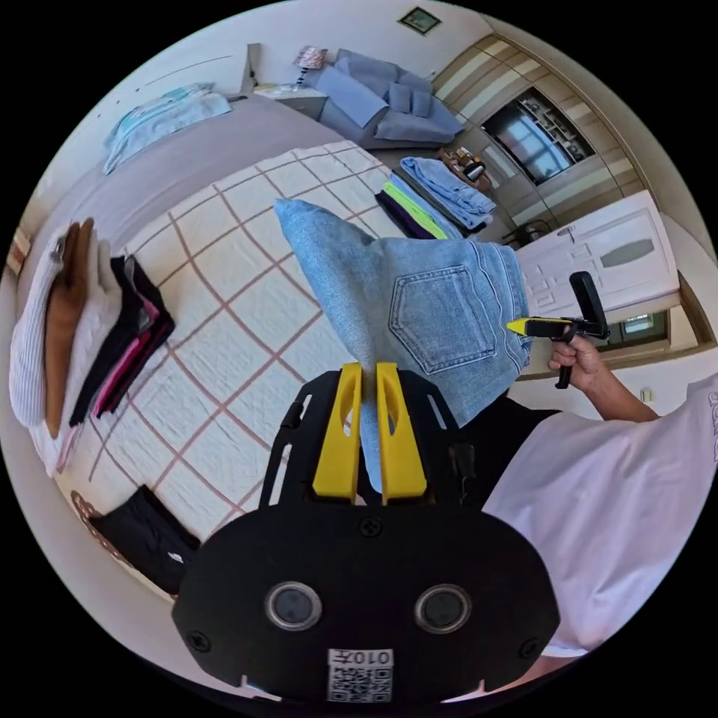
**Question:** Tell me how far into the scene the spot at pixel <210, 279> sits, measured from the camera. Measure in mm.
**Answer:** 514 millimeters

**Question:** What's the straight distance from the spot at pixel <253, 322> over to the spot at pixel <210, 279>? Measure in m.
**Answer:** 0.211 meters

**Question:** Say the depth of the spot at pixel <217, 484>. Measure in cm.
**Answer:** 45.2 centimeters

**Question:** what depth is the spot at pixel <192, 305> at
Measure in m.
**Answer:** 0.487 meters

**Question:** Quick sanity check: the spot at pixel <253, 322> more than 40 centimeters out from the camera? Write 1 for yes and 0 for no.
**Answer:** 1

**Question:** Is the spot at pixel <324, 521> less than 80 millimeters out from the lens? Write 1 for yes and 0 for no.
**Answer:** 1

